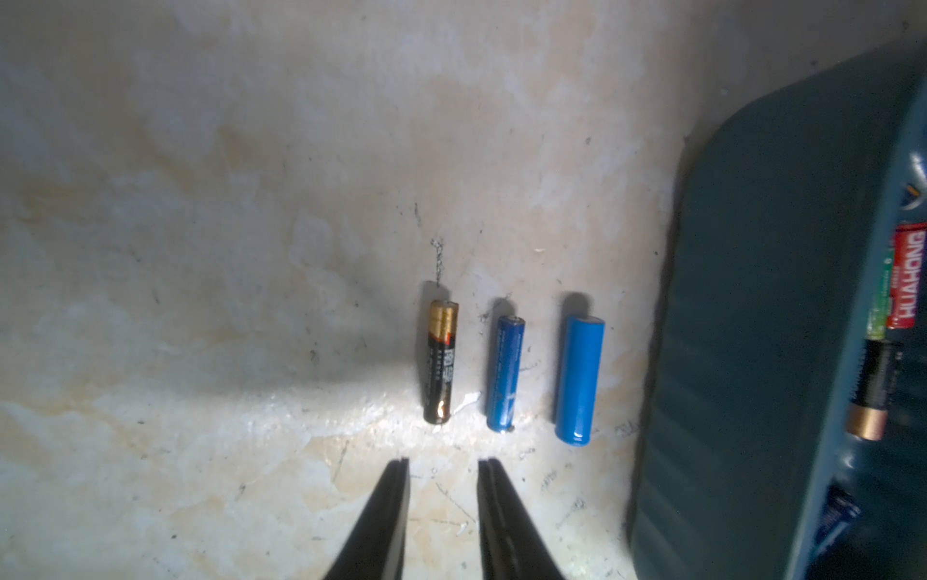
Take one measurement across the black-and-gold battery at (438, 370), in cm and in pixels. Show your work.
True size ≈ 4.3 cm
Endpoints: (435, 423), (444, 300)
Size in the image = sqrt((444 - 435)^2 + (423 - 300)^2) = 123 px
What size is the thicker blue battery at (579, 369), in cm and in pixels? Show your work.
True size ≈ 4.9 cm
Endpoints: (569, 444), (586, 317)
Size in the image = sqrt((586 - 569)^2 + (444 - 317)^2) = 128 px
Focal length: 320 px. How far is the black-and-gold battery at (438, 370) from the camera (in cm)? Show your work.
Depth = focal length * true size / size in the image = 320 * 4.3 / 123 = 11.2 cm
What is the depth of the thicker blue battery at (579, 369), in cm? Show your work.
Depth = focal length * true size / size in the image = 320 * 4.9 / 128 = 12.2 cm
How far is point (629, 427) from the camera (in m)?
0.150
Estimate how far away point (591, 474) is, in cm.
15.0
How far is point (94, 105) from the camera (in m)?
0.093
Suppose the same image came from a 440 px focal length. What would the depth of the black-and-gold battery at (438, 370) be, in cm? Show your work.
Depth = focal length * true size / size in the image = 440 * 4.3 / 123 = 15.4 cm
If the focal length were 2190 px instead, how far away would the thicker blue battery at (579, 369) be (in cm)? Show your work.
Depth = focal length * true size / size in the image = 2190 * 4.9 / 128 = 83.8 cm
